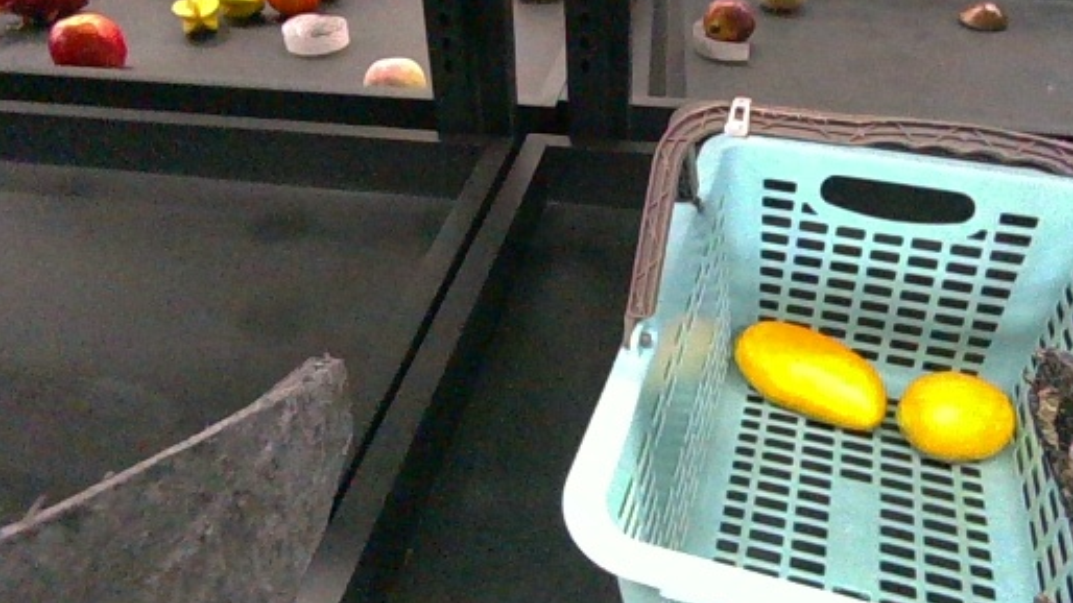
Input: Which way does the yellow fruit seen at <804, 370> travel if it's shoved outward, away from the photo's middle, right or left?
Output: Right.
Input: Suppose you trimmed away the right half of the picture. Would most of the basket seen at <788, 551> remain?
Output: No.
